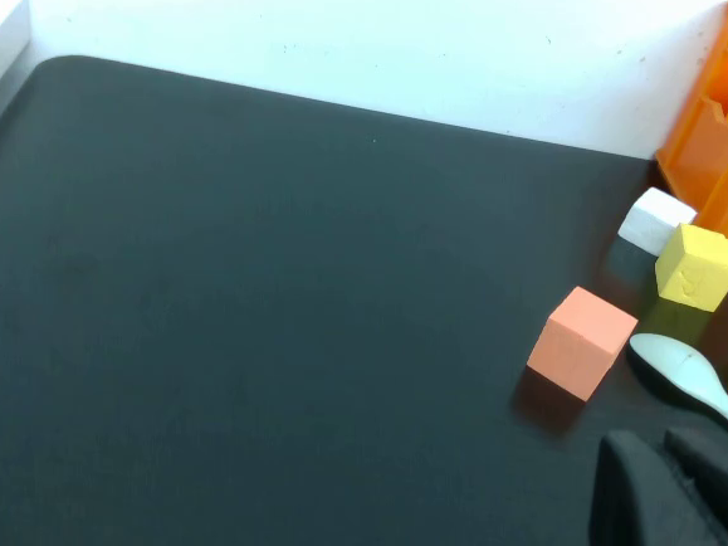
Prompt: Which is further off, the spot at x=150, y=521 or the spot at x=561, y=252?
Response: spot at x=561, y=252

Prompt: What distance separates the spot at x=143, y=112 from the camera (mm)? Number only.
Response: 545

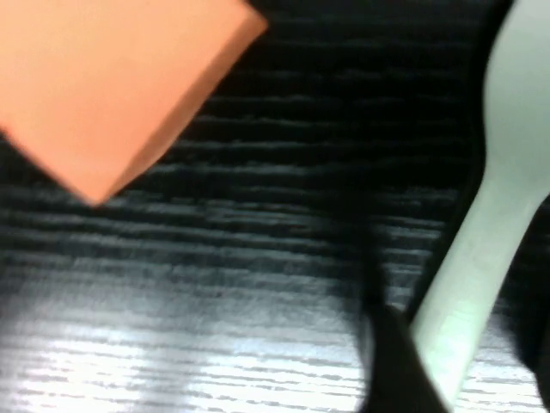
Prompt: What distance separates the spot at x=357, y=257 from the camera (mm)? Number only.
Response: 122

